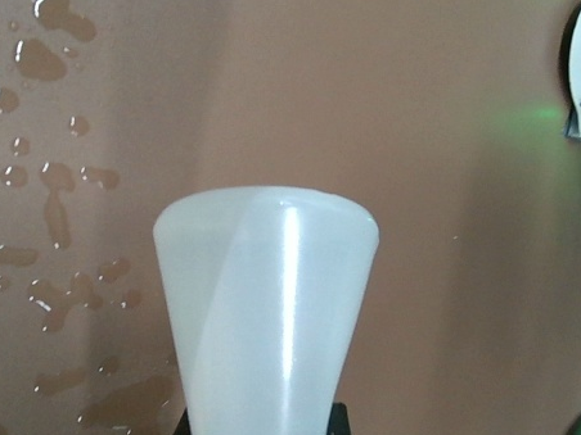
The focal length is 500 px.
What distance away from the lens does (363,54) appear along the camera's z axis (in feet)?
1.261

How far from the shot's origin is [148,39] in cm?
28.9

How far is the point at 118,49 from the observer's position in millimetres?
281

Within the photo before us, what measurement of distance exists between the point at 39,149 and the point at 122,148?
0.143 feet

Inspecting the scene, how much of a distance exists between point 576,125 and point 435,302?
11.43 inches

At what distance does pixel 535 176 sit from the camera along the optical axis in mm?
555

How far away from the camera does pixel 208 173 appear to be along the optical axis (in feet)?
1.054

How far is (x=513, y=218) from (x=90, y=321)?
44.4 centimetres

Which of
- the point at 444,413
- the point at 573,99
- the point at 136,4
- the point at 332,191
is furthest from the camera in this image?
the point at 573,99

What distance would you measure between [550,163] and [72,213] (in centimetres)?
51.6

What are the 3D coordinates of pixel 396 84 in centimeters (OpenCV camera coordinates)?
(8.6, -10.8, 40.9)

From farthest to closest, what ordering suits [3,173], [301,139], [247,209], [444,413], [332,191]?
1. [444,413]
2. [332,191]
3. [301,139]
4. [3,173]
5. [247,209]

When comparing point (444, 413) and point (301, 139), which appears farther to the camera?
point (444, 413)

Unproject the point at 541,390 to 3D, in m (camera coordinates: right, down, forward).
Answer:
(0.333, 0.230, 0.637)

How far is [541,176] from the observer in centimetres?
56.3

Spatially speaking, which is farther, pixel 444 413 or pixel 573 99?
pixel 573 99

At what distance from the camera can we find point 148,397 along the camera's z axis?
31.5 cm

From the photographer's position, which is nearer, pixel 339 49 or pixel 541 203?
pixel 339 49

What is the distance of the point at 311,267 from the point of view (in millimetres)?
145

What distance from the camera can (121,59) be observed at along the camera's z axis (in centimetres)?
28.2

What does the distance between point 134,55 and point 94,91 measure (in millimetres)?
31

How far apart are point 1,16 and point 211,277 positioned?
0.639 ft

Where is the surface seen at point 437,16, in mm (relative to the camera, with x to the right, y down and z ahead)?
(124, -170, 426)
